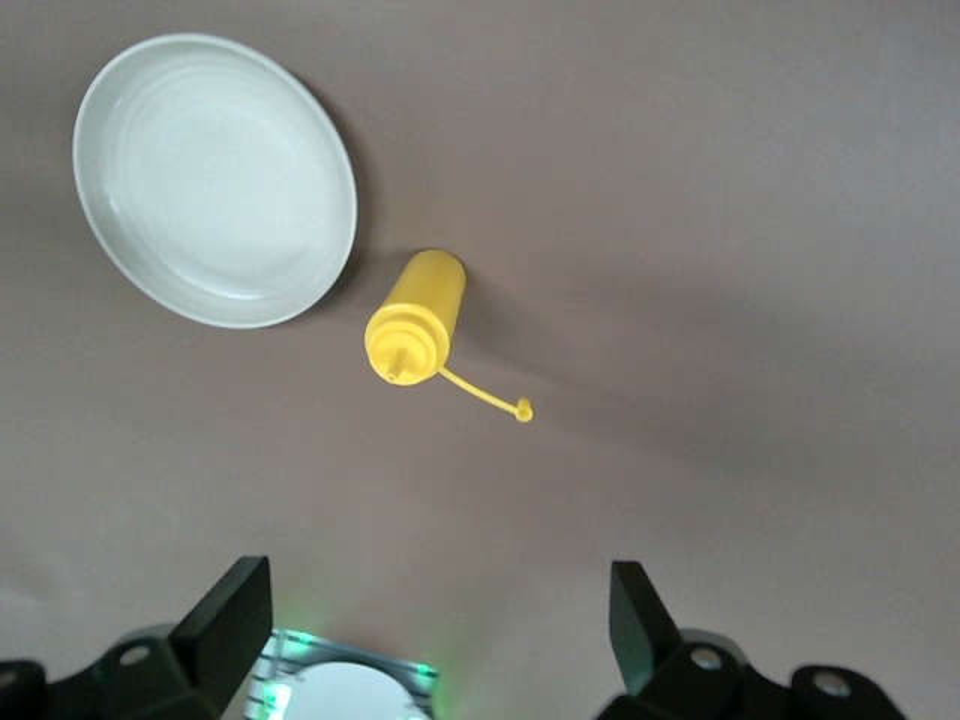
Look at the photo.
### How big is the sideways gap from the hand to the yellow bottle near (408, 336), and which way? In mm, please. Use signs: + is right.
-28

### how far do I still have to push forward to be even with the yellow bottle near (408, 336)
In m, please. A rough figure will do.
0.15

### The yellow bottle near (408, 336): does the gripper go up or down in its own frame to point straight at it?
up

